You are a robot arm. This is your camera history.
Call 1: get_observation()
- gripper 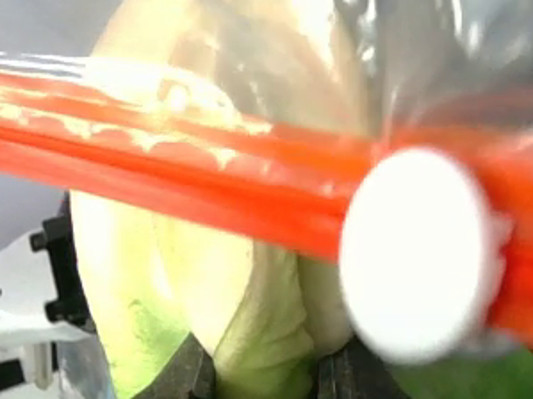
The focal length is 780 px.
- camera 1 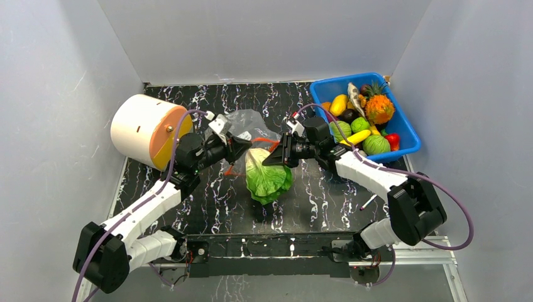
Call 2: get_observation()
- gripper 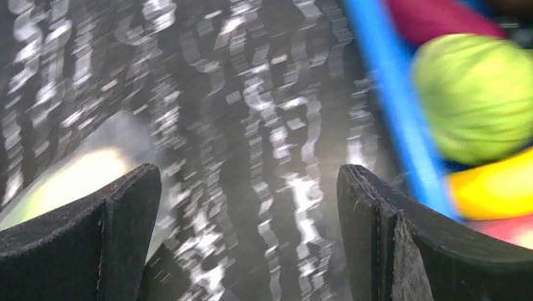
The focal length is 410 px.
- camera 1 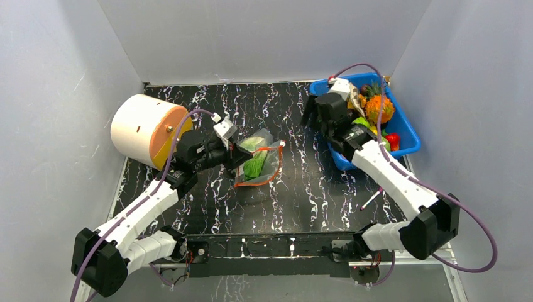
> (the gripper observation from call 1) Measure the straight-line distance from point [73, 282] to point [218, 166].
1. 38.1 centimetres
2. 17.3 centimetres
1
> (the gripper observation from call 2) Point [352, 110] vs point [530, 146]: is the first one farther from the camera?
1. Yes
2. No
1
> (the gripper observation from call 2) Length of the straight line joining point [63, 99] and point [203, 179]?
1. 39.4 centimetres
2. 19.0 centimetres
2
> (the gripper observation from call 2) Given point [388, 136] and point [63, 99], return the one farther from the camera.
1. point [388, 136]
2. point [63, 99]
2
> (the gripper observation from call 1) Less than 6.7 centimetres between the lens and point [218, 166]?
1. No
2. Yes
1
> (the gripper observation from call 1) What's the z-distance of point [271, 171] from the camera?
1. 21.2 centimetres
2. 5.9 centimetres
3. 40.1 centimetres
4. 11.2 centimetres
4
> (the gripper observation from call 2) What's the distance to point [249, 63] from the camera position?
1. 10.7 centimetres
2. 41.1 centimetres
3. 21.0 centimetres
2
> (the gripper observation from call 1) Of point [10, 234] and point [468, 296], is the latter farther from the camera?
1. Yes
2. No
2
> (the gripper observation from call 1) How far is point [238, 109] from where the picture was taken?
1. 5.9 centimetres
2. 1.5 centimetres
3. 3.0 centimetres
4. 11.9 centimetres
4
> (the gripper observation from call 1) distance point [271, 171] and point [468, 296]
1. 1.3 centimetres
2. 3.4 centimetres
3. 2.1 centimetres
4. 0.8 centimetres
2
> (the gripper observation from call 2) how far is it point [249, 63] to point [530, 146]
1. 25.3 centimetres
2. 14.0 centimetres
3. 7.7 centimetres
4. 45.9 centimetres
1
